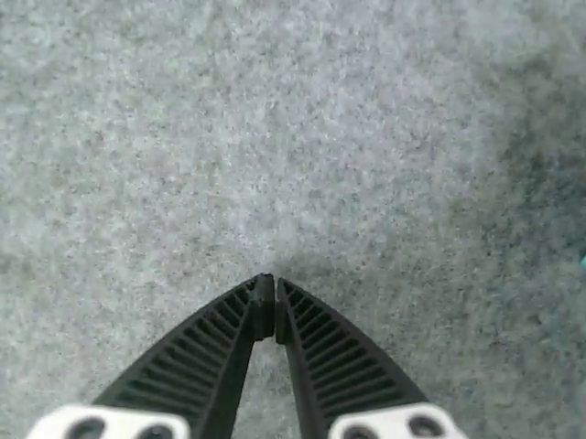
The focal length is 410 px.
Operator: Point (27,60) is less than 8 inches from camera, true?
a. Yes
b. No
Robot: a.
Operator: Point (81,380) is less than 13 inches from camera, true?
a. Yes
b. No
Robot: a.
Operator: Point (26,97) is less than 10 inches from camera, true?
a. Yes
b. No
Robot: a.
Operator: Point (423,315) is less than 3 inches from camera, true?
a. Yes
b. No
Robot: b.
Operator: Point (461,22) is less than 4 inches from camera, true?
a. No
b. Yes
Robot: a.
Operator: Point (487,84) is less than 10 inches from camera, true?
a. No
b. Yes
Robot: b.
